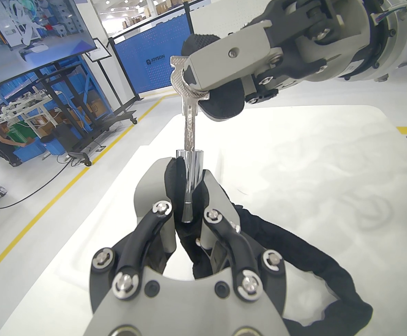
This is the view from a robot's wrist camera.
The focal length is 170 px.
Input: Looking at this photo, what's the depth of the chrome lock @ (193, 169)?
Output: The depth is 4.4 in.
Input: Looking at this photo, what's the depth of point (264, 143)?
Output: The depth is 15.7 in.
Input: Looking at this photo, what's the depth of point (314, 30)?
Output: The depth is 3.4 in.
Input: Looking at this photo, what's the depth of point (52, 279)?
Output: The depth is 8.7 in.
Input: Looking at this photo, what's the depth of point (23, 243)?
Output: The depth is 43.3 in.
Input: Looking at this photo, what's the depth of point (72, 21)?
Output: The depth is 68.5 in.
